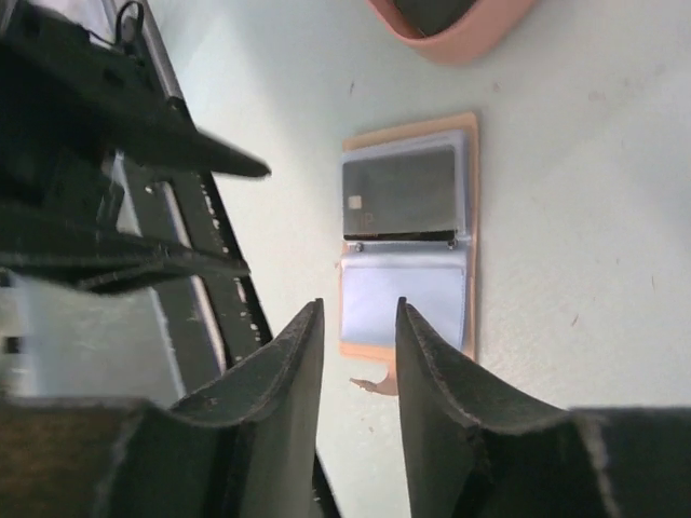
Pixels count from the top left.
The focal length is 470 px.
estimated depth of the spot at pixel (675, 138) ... 22cm
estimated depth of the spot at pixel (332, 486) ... 34cm
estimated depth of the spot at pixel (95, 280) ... 22cm
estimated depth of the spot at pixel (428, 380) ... 9cm
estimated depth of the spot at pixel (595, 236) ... 24cm
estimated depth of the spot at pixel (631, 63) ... 23cm
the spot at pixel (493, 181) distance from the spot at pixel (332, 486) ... 24cm
